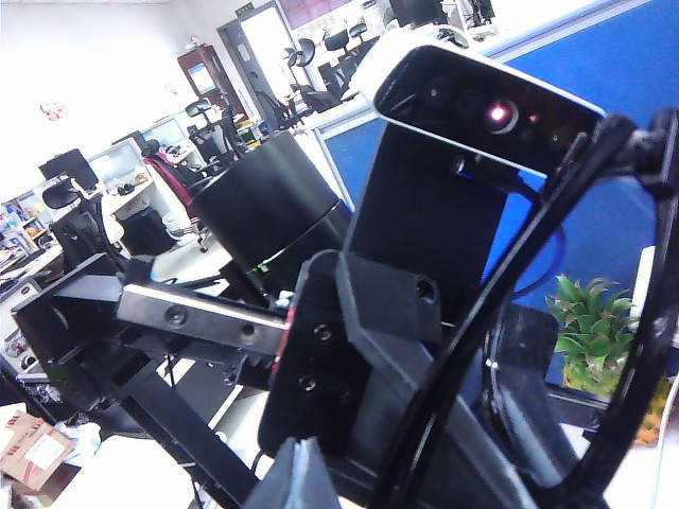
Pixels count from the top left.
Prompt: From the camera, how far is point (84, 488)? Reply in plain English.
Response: Seen from the camera, point (84, 488) lies at a depth of 167.5 cm.

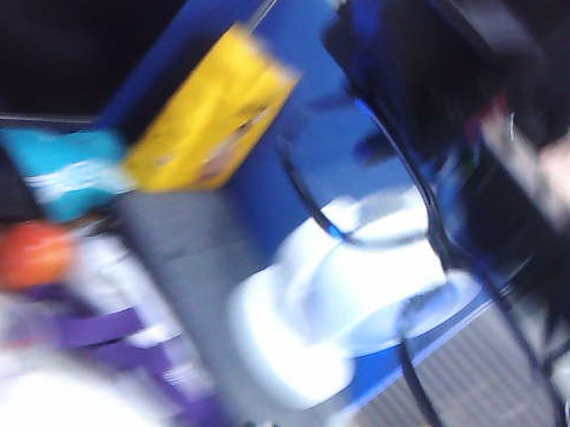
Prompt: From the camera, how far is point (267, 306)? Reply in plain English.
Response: Seen from the camera, point (267, 306) lies at a depth of 72.9 cm.

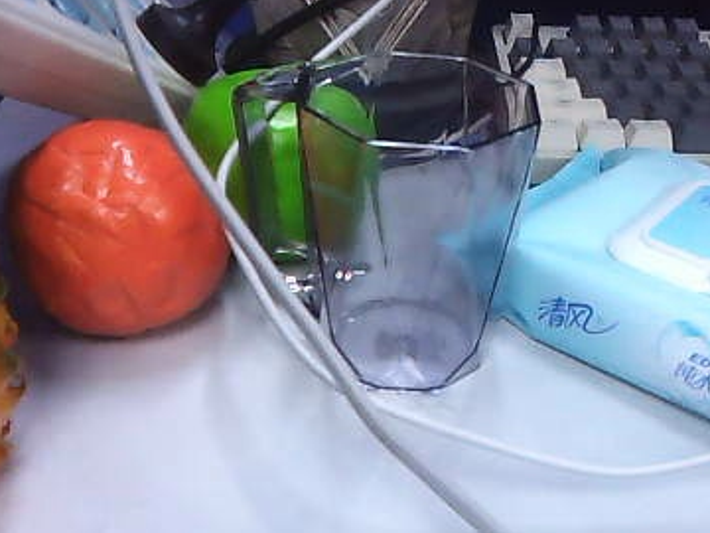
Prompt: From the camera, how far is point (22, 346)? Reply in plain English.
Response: Seen from the camera, point (22, 346) lies at a depth of 34.9 cm.

